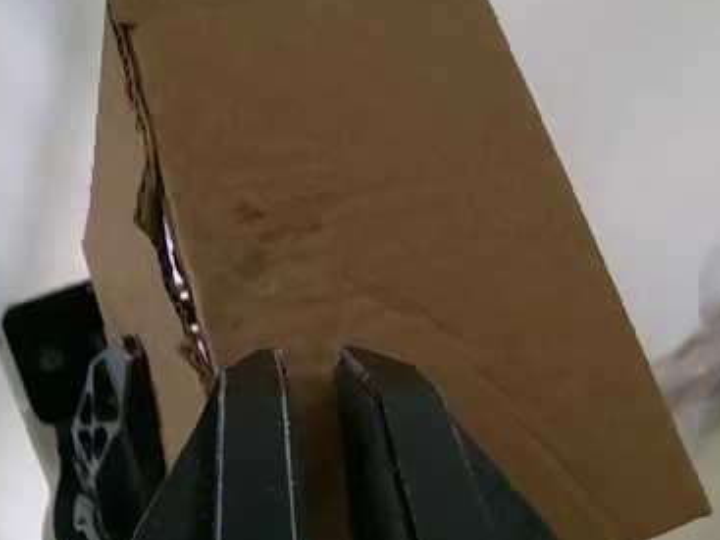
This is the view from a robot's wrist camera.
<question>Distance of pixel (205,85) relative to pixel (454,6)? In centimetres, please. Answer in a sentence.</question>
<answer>The actual distance between pixel (454,6) and pixel (205,85) is close to 5.1 cm.</answer>
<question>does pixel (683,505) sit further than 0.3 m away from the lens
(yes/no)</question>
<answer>No</answer>
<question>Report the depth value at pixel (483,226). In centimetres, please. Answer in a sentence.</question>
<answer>The depth of pixel (483,226) is 12.7 cm.</answer>
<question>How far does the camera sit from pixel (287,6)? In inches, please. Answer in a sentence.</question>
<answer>Measured from the camera, pixel (287,6) is 5.2 in away.</answer>
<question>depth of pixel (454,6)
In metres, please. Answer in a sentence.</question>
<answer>Relative to the camera, pixel (454,6) sits at a depth of 0.146 m.</answer>
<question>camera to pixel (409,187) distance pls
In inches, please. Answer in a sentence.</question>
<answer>Pixel (409,187) lies at roughly 4.9 in from the camera.</answer>
